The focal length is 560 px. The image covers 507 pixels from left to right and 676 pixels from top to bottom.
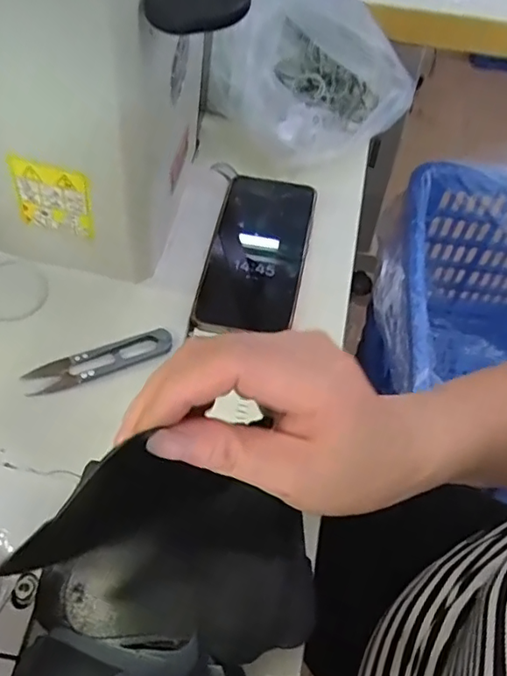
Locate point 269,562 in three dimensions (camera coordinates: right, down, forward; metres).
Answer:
(0.009, 0.123, 0.299)

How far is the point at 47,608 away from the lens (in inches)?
11.29

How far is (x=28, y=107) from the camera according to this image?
32.0 cm

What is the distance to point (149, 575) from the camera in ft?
0.97

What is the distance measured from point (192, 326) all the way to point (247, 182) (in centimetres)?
15.9

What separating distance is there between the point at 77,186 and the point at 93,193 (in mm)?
10

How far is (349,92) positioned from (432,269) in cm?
47.1

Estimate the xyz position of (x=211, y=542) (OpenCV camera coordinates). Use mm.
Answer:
(-23, 112, 302)

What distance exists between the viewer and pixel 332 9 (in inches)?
20.44

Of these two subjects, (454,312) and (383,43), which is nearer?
(383,43)

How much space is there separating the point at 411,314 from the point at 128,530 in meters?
0.45

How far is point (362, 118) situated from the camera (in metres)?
0.56

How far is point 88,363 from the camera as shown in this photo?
15.63 inches

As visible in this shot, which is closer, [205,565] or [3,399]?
[205,565]

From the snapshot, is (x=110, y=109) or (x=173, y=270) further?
(x=173, y=270)

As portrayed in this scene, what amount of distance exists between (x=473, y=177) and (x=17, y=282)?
62.4 cm

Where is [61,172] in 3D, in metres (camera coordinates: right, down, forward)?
(-0.117, -0.101, 0.354)

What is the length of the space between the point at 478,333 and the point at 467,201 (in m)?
0.26

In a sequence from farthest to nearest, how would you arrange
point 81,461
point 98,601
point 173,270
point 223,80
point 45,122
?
point 223,80 → point 173,270 → point 81,461 → point 45,122 → point 98,601

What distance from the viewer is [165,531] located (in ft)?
0.99

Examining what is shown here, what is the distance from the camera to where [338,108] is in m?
0.55

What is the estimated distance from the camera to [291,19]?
52.6 centimetres

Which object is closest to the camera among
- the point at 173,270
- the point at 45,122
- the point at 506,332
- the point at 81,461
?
the point at 45,122
